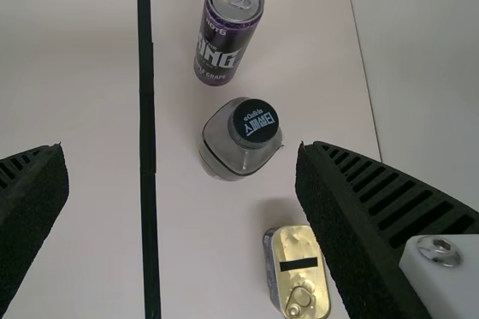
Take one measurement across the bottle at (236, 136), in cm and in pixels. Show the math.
Real span ≈ 6.4 cm
Edges: (214, 114), (264, 163)
Span in pixels = √((264 − 214)² + (163 − 114)²) = 70 px
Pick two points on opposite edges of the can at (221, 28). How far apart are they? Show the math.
Real span ≈ 5.5 cm
Edges: (200, 25), (252, 34)
Span in pixels = √((252 − 200)² + (34 − 25)²) = 53 px
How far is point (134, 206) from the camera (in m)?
0.403
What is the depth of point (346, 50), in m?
0.490
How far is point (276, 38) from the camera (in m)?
0.482
